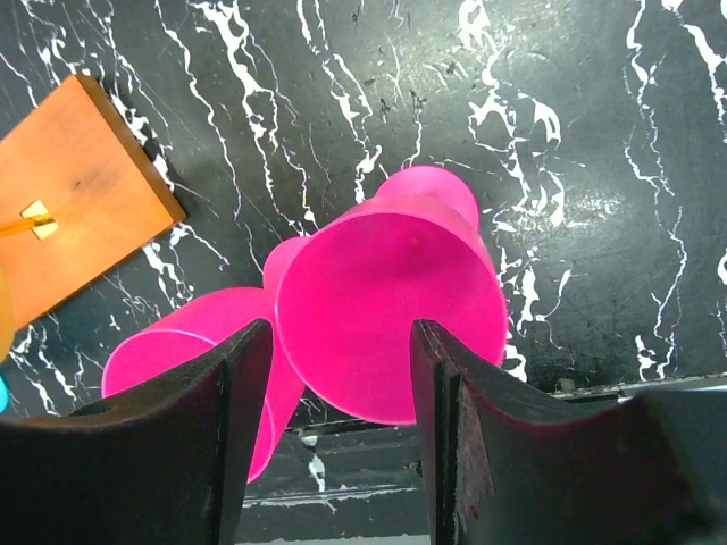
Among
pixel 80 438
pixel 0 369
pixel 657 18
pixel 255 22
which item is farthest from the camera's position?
pixel 0 369

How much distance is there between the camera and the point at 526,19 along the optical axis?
257 mm

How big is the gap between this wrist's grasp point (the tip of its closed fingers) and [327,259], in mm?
44

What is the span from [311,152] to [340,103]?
0.038 m

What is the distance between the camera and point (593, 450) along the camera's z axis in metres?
0.044

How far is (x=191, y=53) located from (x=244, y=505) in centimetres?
40.2

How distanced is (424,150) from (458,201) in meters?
0.040

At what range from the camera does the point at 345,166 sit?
30.7 cm

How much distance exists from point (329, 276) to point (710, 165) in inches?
9.46

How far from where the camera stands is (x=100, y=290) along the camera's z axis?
1.264 ft

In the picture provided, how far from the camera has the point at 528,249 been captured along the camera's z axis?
300mm

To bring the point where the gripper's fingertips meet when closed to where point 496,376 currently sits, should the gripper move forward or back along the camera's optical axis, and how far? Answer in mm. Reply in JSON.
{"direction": "back", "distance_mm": 56}

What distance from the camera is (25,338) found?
423 millimetres

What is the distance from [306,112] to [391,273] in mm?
150

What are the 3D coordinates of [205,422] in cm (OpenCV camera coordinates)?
(-2.9, 2.7, 8.2)

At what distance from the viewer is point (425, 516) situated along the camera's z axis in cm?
39.5

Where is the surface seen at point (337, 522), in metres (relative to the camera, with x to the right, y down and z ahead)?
(-0.025, 0.233, 0.420)

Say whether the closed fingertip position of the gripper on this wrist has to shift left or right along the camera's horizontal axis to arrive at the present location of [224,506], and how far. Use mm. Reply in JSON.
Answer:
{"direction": "left", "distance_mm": 22}

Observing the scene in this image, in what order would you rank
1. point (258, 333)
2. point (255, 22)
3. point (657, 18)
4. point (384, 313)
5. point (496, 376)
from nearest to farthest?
point (496, 376), point (258, 333), point (384, 313), point (657, 18), point (255, 22)

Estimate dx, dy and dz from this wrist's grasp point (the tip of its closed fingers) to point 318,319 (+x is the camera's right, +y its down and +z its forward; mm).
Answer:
(-11, 1, 39)

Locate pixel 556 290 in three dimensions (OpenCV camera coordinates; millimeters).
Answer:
(132, 9, 305)

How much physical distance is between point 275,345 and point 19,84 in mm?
316

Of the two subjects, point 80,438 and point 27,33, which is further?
point 27,33

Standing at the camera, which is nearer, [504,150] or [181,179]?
[504,150]

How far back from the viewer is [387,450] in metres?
0.380

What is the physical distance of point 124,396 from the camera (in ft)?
0.265

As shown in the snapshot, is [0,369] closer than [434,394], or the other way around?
[434,394]
